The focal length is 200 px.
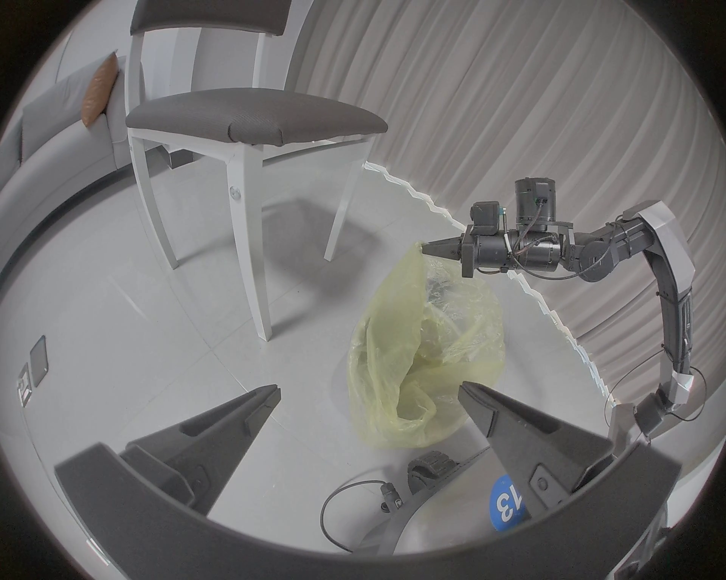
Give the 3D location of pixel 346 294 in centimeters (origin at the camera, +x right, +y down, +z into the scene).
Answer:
(-5.3, 1.0, 60.1)

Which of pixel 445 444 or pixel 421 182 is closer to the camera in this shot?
pixel 445 444

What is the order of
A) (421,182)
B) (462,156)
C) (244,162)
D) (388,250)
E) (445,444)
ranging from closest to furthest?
1. (244,162)
2. (445,444)
3. (388,250)
4. (462,156)
5. (421,182)

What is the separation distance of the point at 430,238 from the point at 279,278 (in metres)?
0.803

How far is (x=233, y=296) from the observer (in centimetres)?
46.4

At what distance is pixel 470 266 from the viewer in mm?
241

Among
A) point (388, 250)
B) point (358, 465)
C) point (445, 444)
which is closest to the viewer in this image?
point (358, 465)

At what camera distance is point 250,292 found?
287 mm

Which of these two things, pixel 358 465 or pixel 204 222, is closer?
pixel 358 465

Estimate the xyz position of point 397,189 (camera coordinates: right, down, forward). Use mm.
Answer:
(237, -729, 1296)

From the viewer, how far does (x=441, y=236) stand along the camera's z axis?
108.7 cm

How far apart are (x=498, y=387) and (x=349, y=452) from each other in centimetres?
59.4

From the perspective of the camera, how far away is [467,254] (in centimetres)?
23.7

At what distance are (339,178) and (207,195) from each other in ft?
2.402

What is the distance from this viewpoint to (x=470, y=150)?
3.156 ft

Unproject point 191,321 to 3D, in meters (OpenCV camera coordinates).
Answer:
(-0.426, 0.074, 0.384)

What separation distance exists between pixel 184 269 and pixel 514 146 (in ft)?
5.456

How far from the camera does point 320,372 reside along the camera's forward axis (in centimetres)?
44.1

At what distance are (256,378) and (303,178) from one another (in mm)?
408

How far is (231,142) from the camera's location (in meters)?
0.117

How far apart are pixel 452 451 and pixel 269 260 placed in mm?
780

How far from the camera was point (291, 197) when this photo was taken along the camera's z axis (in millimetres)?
802

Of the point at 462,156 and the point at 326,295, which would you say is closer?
the point at 326,295
